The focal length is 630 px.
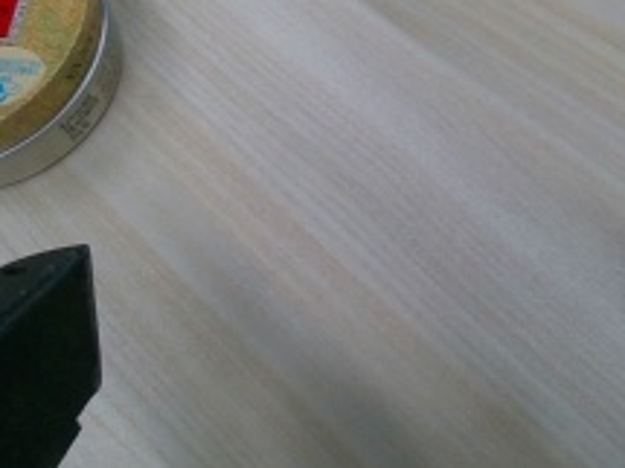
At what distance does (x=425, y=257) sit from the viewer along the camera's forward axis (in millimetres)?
143

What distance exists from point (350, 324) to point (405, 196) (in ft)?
0.107

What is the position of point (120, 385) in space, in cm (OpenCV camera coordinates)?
(-4.1, 3.2, 13.7)

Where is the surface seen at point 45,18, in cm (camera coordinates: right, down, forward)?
(-5.9, -4.8, 14.0)

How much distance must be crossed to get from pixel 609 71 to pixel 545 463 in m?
0.096

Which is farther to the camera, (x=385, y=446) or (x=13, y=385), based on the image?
(x=385, y=446)

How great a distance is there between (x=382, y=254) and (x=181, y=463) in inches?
2.42

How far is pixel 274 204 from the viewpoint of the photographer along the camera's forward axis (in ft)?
0.487

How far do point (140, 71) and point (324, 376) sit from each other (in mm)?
89

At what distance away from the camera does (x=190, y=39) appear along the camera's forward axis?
0.537ft

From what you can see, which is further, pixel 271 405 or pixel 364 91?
pixel 364 91

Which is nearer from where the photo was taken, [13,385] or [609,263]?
[13,385]

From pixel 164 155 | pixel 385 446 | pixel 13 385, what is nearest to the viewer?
pixel 13 385

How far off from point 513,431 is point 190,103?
0.107 metres

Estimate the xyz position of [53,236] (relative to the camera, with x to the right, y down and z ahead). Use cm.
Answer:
(-6.0, 0.1, 14.9)

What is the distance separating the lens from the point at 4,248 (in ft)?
0.487

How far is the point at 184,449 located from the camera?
133mm

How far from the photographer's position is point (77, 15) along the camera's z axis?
14.0cm

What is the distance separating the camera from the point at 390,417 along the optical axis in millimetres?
132

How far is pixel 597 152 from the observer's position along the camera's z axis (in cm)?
14.9

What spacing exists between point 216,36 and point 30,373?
0.373ft

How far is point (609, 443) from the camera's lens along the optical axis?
129 millimetres

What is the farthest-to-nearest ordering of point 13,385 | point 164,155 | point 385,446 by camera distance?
point 164,155, point 385,446, point 13,385
